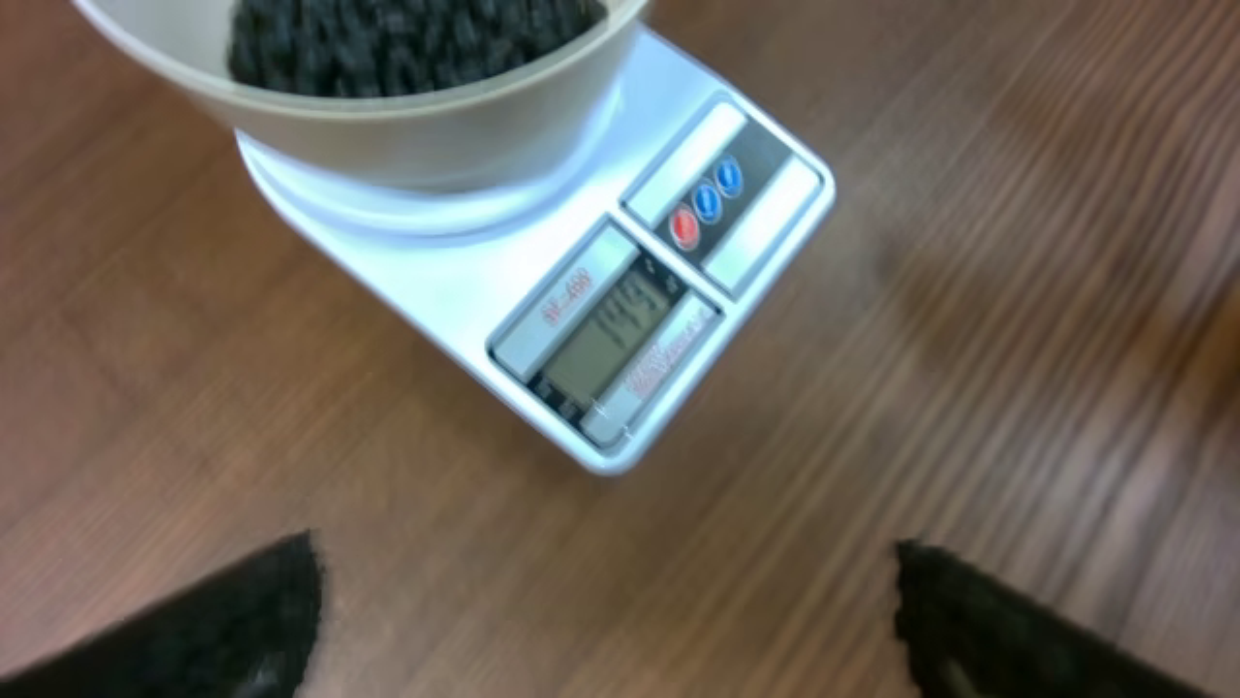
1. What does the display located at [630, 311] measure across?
0.021 m
